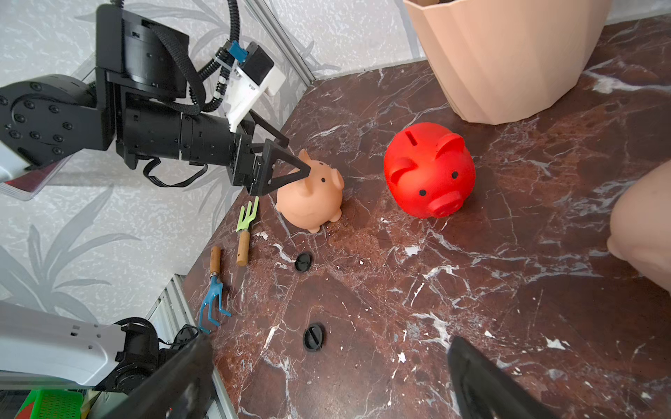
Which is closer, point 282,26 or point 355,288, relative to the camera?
point 355,288

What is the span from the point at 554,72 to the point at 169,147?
438 millimetres

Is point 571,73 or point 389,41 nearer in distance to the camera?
point 571,73

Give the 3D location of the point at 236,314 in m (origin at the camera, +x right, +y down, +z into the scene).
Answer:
(-0.184, 0.193, 0.473)

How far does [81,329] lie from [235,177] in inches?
12.76

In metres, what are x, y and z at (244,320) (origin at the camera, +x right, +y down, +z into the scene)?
(-0.161, 0.196, 0.454)

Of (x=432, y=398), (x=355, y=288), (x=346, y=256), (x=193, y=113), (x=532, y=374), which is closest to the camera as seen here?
(x=532, y=374)

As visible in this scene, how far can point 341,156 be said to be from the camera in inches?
20.20

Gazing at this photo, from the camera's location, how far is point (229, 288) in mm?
525

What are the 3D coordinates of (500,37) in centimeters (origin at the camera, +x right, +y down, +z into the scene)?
(17.0, -15.9, 23.1)

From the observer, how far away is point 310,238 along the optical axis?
452 mm

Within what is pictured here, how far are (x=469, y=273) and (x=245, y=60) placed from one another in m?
0.34

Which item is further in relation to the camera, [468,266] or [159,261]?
[159,261]

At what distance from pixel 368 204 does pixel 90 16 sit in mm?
675

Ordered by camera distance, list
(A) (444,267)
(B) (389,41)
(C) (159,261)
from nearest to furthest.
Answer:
(A) (444,267) < (B) (389,41) < (C) (159,261)

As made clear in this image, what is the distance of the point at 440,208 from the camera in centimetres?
27.1

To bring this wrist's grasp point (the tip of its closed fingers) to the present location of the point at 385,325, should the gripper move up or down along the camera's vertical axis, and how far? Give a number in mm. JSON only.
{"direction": "down", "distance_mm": 88}

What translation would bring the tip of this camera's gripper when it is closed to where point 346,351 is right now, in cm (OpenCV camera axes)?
(2.5, 12.5, 22.2)

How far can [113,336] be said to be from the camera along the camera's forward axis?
37.4 cm

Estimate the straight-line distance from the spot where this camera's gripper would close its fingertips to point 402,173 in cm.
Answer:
21.6

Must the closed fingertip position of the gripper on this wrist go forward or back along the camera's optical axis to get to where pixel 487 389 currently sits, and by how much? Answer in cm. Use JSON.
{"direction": "back", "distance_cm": 2.4}

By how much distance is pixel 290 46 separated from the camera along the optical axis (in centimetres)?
73.2

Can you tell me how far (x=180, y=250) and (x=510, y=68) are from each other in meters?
0.82

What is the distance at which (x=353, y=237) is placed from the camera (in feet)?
1.30

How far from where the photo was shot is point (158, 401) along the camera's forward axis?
6.7cm

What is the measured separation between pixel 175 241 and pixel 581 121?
0.87m

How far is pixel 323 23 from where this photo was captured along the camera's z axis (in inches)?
24.13
